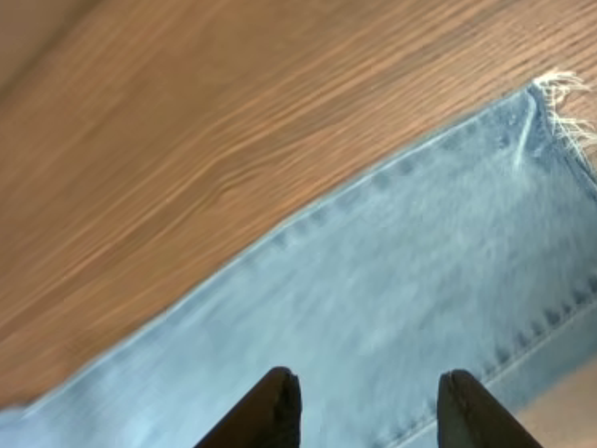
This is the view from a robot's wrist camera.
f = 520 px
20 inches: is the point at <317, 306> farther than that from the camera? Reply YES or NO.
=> NO
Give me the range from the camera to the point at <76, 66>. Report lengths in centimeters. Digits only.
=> 39.6
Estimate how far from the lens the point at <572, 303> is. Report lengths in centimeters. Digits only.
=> 23.9
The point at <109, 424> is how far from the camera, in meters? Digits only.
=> 0.394
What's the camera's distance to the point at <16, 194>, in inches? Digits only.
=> 17.0
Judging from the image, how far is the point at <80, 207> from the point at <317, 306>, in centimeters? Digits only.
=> 20.1
